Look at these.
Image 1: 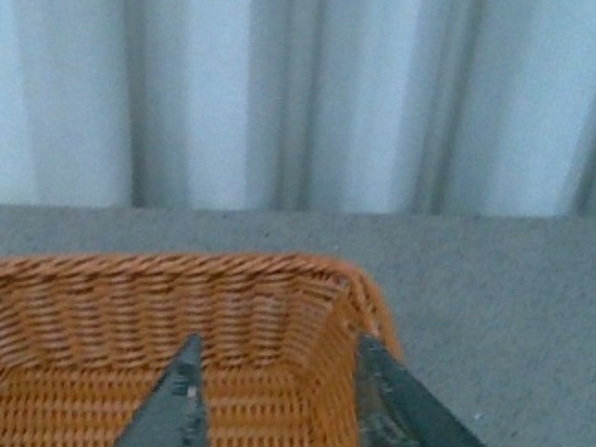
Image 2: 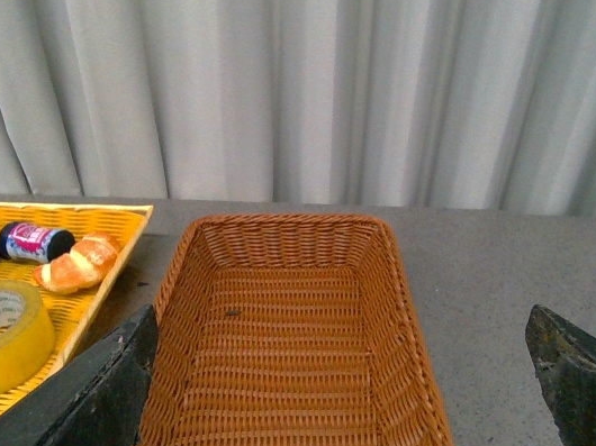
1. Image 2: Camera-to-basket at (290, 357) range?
about 43.4 centimetres
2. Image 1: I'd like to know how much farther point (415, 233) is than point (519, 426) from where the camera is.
about 15.6 centimetres
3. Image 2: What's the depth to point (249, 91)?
about 63.5 centimetres
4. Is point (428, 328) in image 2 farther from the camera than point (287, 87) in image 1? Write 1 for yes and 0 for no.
0
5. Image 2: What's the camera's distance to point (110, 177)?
about 71.1 centimetres
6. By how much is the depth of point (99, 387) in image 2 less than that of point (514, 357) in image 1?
39.6 centimetres
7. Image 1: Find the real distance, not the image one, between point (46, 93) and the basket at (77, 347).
about 20.1 centimetres
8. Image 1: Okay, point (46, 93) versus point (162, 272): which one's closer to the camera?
point (162, 272)
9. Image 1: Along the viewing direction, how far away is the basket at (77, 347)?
about 41.0 centimetres
